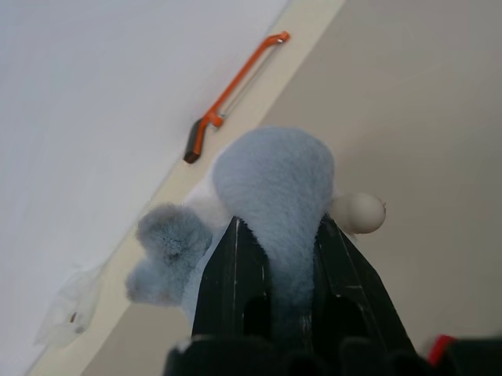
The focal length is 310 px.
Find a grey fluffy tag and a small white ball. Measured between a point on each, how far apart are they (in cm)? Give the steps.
Grey fluffy tag: pixel (274, 175), depth ~ 8.1 cm
Small white ball: pixel (359, 212), depth ~ 9.1 cm
Offset in the image plane ~ 2.8 cm
Depth offset = 9.1 - 8.1 = 1.0 cm
Distance = sqrt(offset in the image plane**2 + depth offset**2) = sqrt(2.8**2 + 1.0**2) = 3.0 cm
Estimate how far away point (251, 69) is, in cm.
52.1
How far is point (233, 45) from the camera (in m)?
0.515
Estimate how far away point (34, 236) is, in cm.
53.8
